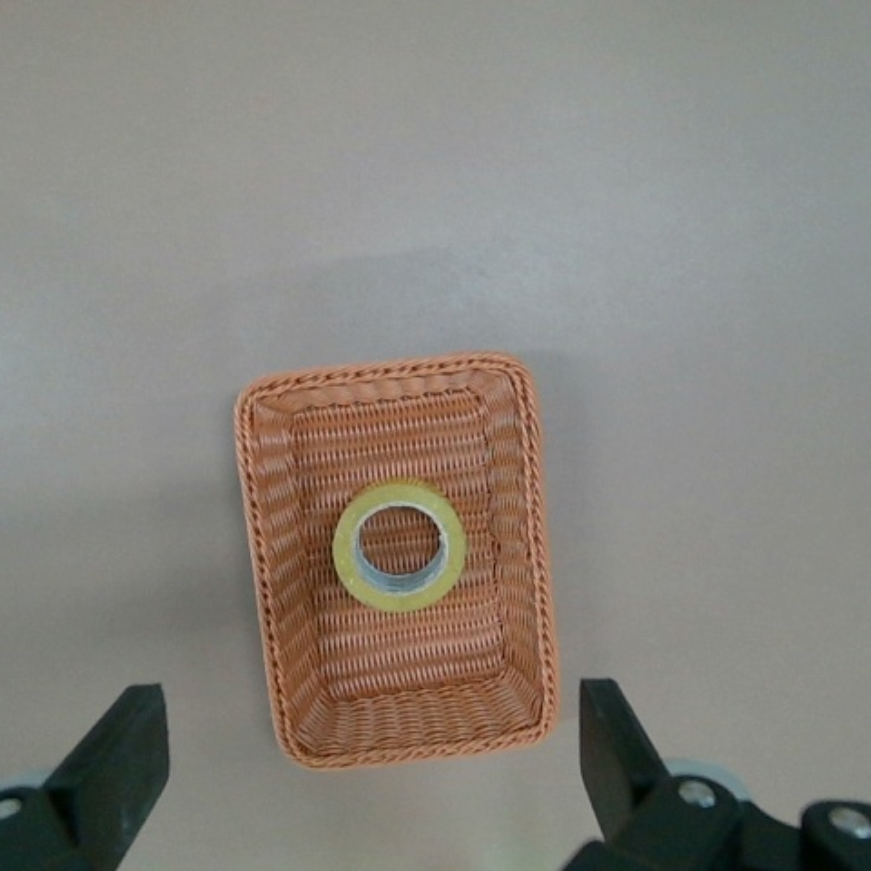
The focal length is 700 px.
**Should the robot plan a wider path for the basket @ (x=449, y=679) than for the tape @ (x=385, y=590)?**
yes

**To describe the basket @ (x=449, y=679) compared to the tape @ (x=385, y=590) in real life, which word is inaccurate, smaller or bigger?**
smaller

